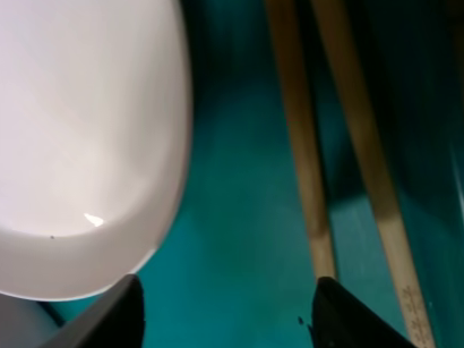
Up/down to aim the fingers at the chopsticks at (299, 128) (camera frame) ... up
